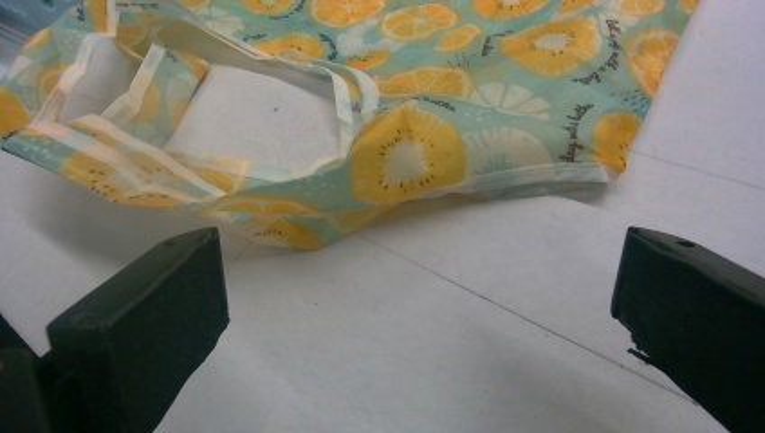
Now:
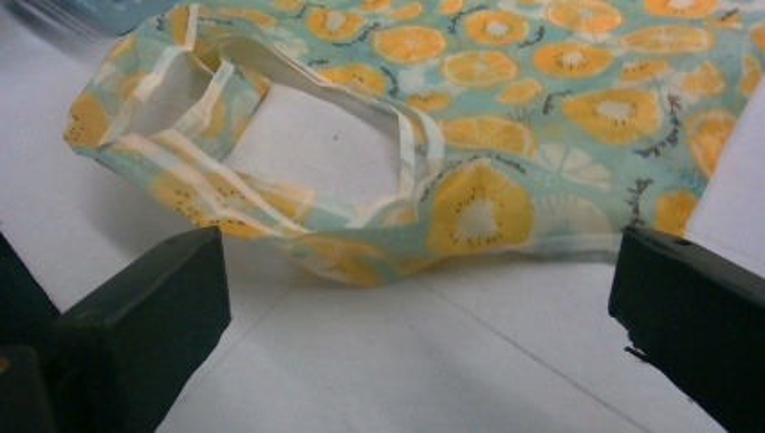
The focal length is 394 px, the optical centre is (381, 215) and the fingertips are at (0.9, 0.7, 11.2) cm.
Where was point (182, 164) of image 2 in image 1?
[100, 144]
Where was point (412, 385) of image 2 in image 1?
[358, 339]
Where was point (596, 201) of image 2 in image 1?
[532, 131]
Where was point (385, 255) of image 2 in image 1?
[317, 211]
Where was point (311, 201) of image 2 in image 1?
[247, 171]
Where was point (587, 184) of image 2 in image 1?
[522, 116]
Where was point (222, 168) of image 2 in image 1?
[149, 148]
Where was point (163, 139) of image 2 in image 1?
[80, 124]
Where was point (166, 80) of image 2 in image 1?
[92, 70]
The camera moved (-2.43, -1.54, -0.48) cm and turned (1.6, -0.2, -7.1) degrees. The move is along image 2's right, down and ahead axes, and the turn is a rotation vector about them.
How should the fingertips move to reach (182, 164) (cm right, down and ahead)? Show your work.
Same point in image 1: (100, 144)
Lens distortion: small
Without the rotation = (100, 144) rotated by (-1.6, 0.2, 7.1) degrees = (114, 122)
Parallax in x = 114 - 182 = -68 px
Pixels from centre = 114 - 381 = -267 px
Depth = (focal length * move right - pixels from centre * move ahead) / parallax = (394 * (-2.43) - (-267) * (-0.48)) / (-68) = (-957.42 - 128.16) / (-68) = -1085.58 / (-68) = 16.0 cm
Right of the camera = (x - centre x) * depth / focal length = (182 - 381) * 16.0 / 394 = -8.1 cm
Down from the camera = (y - centre y) * depth / focal length = (164 - 215) * 16.0 / 394 = -2.1 cm
From the fingertips = (right, down, depth) - fingertips = (-8.1, -2.1, 16.0) - (0.9, 0.7, 11.2) = (-9.0, -2.8, 4.8) cm
Between the fingers? no
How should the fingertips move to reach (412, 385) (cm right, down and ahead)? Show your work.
Same point in image 1: (358, 339)
Lens distortion: small
Without the rotation = (358, 339) rotated by (-1.6, 0.2, 7.1) degrees = (343, 347)
Parallax in x = 343 - 412 = -69 px
Pixels from centre = 343 - 381 = -38 px
Depth = (focal length * move right - pixels from centre * move ahead) / parallax = (394 * (-2.43) - (-38) * (-0.48)) / (-69) = (-957.42 - 18.24) / (-69) = -975.66 / (-69) = 14.1 cm
Right of the camera = (x - centre x) * depth / focal length = (412 - 381) * 14.1 / 394 = 1.1 cm
Down from the camera = (y - centre y) * depth / focal length = (385 - 215) * 14.1 / 394 = 6.1 cm
From the fingertips = (right, down, depth) - fingertips = (1.1, 6.1, 14.1) - (0.9, 0.7, 11.2) = (0.2, 5.4, 2.9) cm
Between the fingers? no
